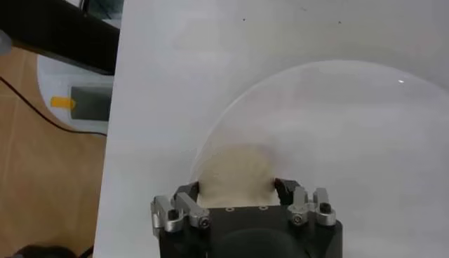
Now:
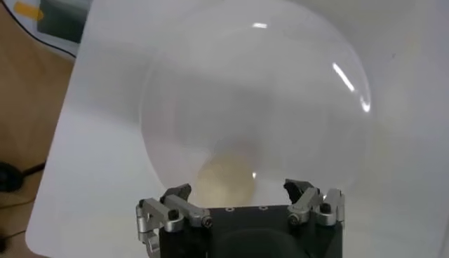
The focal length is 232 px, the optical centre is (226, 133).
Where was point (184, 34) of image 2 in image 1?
[214, 131]
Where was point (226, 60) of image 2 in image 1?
[270, 149]
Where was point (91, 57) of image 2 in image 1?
[114, 177]
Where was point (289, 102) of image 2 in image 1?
[364, 184]
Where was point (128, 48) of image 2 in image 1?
[152, 157]
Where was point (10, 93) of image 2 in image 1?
[56, 177]
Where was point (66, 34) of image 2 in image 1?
[96, 116]
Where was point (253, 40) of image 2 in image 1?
[299, 117]
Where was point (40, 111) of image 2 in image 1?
[83, 188]
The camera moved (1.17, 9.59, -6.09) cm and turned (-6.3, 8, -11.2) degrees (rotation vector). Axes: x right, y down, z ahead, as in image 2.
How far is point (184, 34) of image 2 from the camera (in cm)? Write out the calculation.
In image 1: (214, 131)
Lens distortion: small
Corrected for the turn = (214, 131) rotated by (6.3, -8, 11.2) degrees = (184, 100)
Disparity in y = 100 - 34 = 66 px
Pixels from centre = 100 - 133 = -33 px
Depth = (focal length × move down - pixels from centre × move ahead) / disparity = (232 × 9.59 - (-33) × (-6.09)) / 66 = (2224.88 - 200.97) / 66 = 2023.91 / 66 = 30.7 cm
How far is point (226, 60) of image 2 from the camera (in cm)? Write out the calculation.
In image 1: (270, 149)
Lens distortion: small
Corrected for the turn = (270, 149) rotated by (6.3, -8, 11.2) degrees = (236, 128)
Disparity in y = 128 - 60 = 68 px
Pixels from centre = 128 - 133 = -5 px
Depth = (focal length × move down - pixels from centre × move ahead) / disparity = (232 × 9.59 - (-5) × (-6.09)) / 68 = (2224.88 - 30.45) / 68 = 2194.43 / 68 = 32.3 cm
